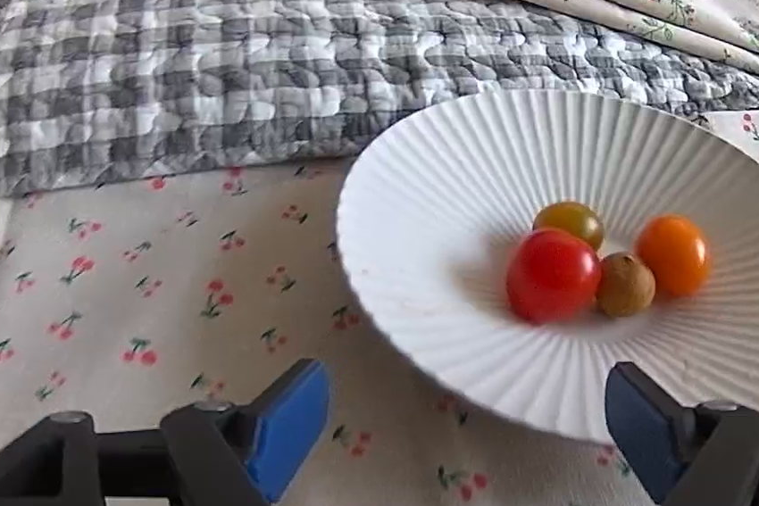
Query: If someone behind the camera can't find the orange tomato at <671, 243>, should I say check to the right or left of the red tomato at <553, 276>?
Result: right
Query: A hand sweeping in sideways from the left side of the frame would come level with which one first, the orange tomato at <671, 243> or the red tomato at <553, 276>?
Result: the red tomato
